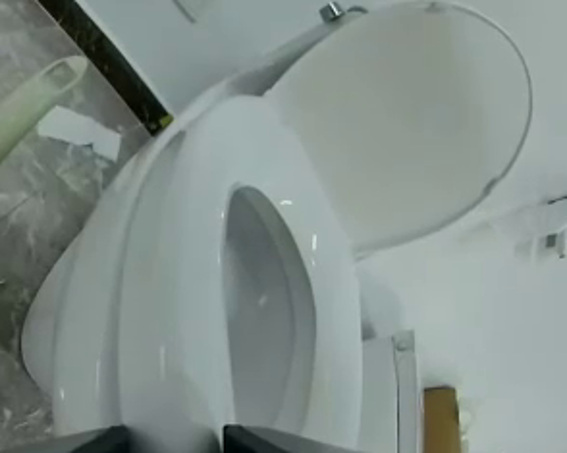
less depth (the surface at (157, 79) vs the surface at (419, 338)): the surface at (157, 79)
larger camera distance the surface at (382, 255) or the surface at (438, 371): the surface at (438, 371)
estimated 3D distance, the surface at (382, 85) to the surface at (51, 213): 24.2 in
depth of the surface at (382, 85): 17.2 in
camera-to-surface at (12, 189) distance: 15.5 in
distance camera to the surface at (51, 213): 17.9 in
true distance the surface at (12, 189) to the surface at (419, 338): 57.4 in
